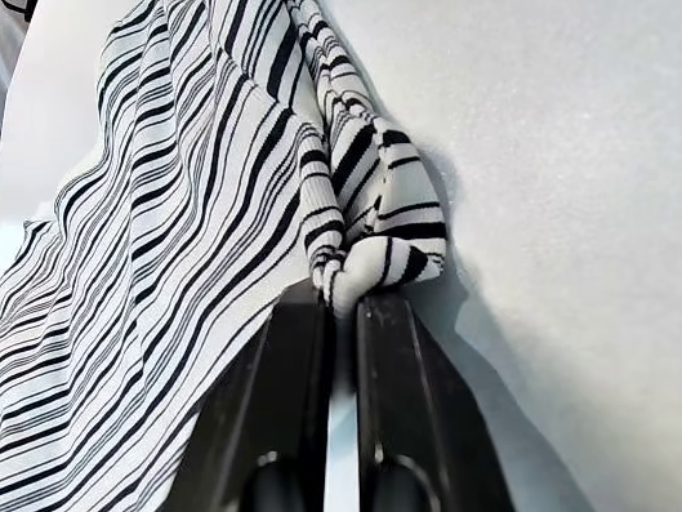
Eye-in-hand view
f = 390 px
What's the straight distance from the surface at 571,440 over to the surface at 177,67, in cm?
about 21.0 cm
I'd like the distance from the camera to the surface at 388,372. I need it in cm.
about 6.3 cm
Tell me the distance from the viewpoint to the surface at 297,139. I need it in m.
about 0.117 m
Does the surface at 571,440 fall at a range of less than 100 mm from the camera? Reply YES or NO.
YES
